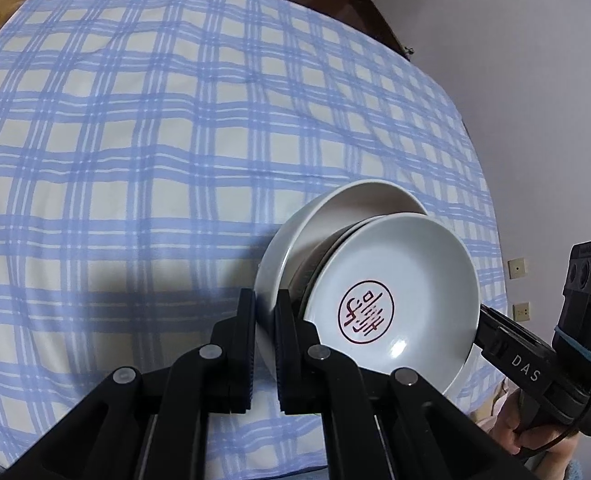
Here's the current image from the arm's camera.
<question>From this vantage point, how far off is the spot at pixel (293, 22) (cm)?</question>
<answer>Estimated at 30.7cm.</answer>
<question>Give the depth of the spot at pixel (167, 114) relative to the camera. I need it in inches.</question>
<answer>7.8in.</answer>
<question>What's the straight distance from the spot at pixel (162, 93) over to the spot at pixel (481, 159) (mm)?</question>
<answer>Estimated: 1363mm.</answer>
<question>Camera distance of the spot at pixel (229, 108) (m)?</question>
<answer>Roughly 0.227m from the viewpoint.</answer>
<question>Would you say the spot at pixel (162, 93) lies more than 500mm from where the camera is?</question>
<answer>no</answer>
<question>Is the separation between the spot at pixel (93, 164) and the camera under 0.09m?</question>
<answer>no</answer>
